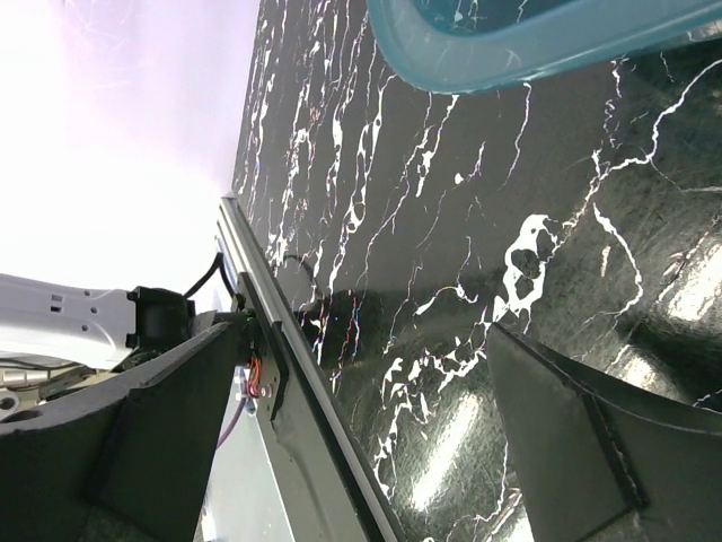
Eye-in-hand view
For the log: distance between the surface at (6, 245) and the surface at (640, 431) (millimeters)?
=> 805 millimeters
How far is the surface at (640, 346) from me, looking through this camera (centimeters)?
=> 14.7 centimeters
